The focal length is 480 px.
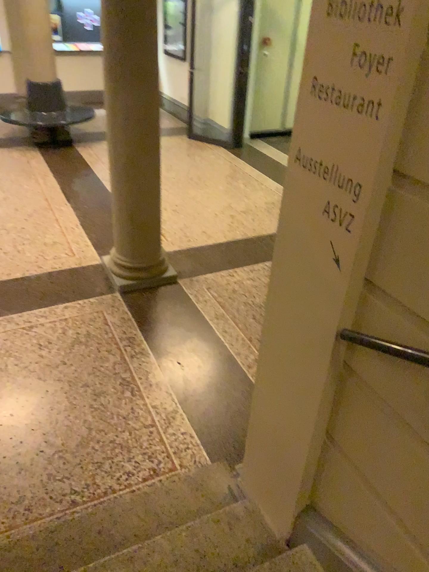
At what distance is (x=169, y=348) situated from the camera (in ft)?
11.1

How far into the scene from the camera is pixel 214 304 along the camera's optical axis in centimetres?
390

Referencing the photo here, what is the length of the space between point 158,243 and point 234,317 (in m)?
0.96

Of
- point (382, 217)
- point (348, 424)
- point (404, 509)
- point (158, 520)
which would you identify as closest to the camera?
point (382, 217)

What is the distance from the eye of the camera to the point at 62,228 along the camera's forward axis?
4.70m

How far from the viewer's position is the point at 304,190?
1.36 meters

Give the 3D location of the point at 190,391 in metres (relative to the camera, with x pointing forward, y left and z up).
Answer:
(3.06, 0.15, -0.72)

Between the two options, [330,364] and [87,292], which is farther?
[87,292]

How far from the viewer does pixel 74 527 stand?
2139 mm

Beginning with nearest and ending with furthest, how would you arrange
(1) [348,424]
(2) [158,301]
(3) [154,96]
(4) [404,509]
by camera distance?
(4) [404,509], (1) [348,424], (3) [154,96], (2) [158,301]

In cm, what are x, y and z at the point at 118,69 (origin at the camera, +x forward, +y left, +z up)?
(322, 64, 143)

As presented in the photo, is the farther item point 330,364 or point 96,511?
point 96,511

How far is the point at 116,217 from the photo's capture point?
3881 mm

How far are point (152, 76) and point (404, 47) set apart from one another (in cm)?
261

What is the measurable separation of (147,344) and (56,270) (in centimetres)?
135

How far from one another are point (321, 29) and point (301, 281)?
2.28 feet

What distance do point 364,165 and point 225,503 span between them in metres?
1.65

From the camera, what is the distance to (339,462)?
1.57 meters

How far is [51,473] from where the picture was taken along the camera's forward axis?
2.49 m

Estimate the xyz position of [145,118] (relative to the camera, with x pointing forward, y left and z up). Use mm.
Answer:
(3426, 493, 1162)

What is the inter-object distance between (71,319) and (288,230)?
8.36 feet

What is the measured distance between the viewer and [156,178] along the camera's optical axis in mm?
3736

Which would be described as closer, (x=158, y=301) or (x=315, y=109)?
(x=315, y=109)
